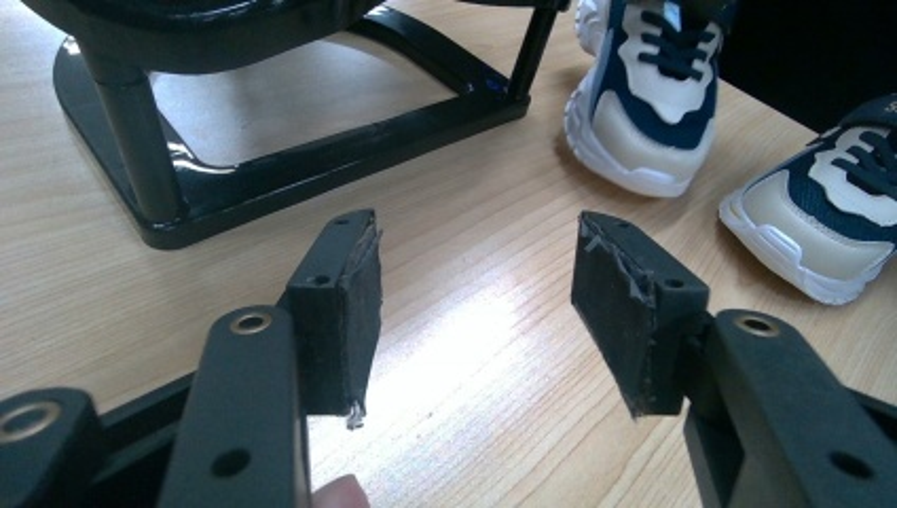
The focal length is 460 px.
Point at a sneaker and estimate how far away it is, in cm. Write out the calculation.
Position in the image: (811, 216)
Edges: (804, 150), (882, 266)
Span in pixels = √((882 − 804)² + (266 − 150)²) = 140 px
True span ≈ 8.2 cm
Distance = focal length × true span / span in pixels = 460 × 8.2 / 140 = 26.9 cm
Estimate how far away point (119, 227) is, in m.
0.21
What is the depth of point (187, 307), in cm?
18.7
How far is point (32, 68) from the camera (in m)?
0.26
